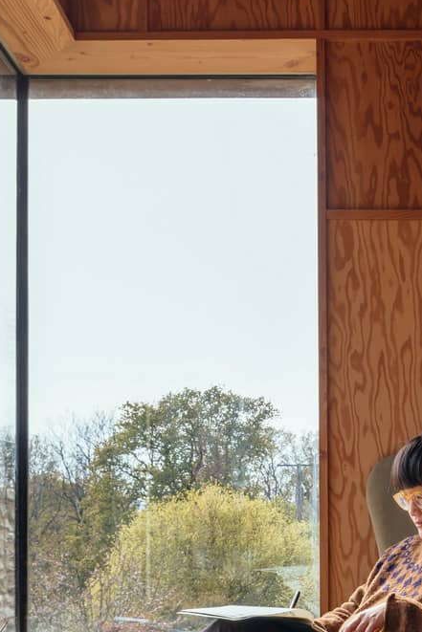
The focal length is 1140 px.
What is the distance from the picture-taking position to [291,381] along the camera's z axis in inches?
151

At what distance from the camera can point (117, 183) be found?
13.0 feet

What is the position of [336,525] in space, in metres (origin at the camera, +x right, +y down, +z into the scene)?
(0.39, 0.64, 3.46)

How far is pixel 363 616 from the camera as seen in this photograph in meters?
2.64

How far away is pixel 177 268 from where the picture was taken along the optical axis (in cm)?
392

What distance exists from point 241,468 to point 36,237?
105 cm

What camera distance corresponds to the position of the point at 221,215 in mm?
3930

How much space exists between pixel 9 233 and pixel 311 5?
122 cm

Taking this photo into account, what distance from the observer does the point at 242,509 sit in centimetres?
378

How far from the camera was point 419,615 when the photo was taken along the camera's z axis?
8.54 feet

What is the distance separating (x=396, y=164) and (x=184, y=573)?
151cm

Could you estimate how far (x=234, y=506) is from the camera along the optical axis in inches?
149

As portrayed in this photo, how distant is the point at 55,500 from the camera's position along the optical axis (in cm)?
383

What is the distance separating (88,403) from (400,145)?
1.35 m

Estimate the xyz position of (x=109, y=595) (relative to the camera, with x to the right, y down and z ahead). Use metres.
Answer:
(-0.33, 0.92, 3.77)

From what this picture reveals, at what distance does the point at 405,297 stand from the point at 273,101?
0.90m

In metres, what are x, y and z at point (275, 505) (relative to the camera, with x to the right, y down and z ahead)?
(0.21, 0.63, 3.77)

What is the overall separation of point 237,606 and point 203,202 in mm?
1363
